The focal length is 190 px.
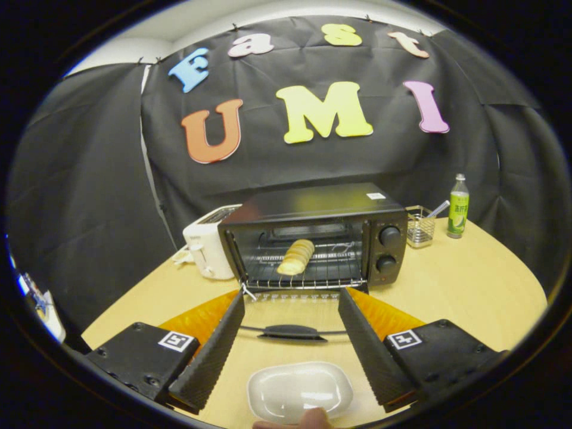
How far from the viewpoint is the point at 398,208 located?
0.266 metres

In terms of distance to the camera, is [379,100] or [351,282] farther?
[379,100]

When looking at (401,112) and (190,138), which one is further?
(190,138)

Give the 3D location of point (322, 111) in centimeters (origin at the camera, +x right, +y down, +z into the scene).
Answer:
(14.0, -47.2, 65.2)

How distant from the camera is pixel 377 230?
0.912 feet

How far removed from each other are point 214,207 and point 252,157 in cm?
30.3

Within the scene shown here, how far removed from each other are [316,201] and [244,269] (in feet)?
0.715

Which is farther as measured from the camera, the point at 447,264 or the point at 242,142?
the point at 242,142

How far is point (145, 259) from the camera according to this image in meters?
0.719

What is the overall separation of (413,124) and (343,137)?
325 millimetres

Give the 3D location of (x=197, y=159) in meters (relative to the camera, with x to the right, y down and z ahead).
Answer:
(-0.401, -0.286, 0.769)

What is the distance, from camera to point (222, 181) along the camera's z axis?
30.58 inches

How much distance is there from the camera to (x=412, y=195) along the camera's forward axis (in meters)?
0.665

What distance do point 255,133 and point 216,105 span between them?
0.904 ft

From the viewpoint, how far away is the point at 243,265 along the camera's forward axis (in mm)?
384

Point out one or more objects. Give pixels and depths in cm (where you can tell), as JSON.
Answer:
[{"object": "black toaster oven", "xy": [322, 211], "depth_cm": 30.9}, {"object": "round pale wooden worktop", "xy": [465, 286]}]

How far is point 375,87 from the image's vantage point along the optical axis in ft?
1.880

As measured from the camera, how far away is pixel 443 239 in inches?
16.78
